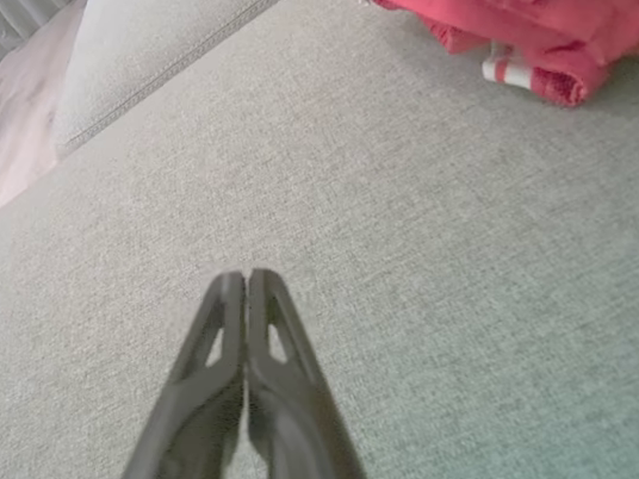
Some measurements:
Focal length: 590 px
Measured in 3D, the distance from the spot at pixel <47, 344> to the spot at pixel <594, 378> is 22 centimetres.
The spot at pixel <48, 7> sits 345 centimetres from the camera.
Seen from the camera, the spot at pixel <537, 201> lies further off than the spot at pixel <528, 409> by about 3 centimetres.
